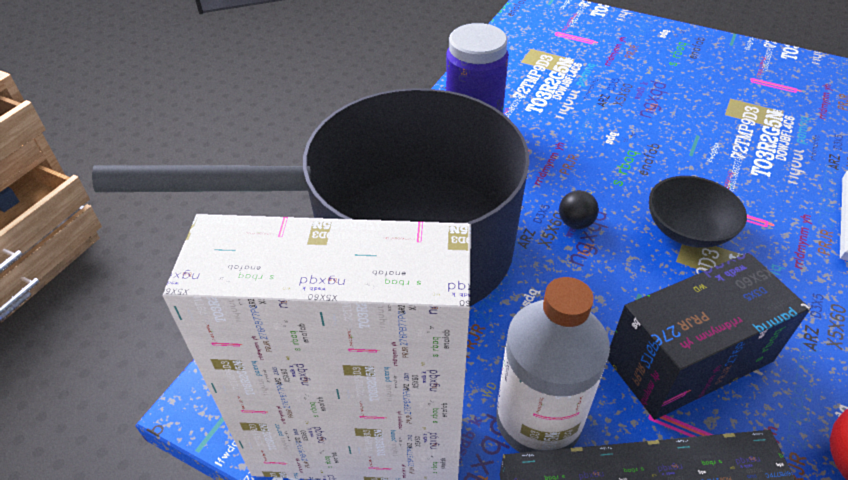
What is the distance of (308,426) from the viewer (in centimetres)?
42.8

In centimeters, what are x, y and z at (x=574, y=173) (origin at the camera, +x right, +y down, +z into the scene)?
(16.9, -7.5, 72.7)

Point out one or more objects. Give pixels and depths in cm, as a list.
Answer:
- box (703, 333): 48.6 cm
- pot (388, 171): 70.7 cm

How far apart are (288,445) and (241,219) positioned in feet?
0.577

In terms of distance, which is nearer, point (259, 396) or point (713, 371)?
point (259, 396)

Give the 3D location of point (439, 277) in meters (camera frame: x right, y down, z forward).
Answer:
(0.008, 0.019, 0.336)

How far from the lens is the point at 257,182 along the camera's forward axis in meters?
0.550

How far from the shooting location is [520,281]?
2.040 feet

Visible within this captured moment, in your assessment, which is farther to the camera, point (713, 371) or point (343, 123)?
point (343, 123)

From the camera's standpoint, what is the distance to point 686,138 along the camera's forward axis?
0.768m

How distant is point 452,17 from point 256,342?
6.603 ft

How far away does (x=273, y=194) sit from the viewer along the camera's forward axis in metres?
1.601

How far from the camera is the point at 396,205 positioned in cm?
68.9

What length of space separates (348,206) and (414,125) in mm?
110

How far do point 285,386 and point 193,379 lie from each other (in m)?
0.199

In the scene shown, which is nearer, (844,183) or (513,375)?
(513,375)

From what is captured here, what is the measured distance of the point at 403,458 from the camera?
45.5cm

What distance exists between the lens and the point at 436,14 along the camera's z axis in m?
2.206
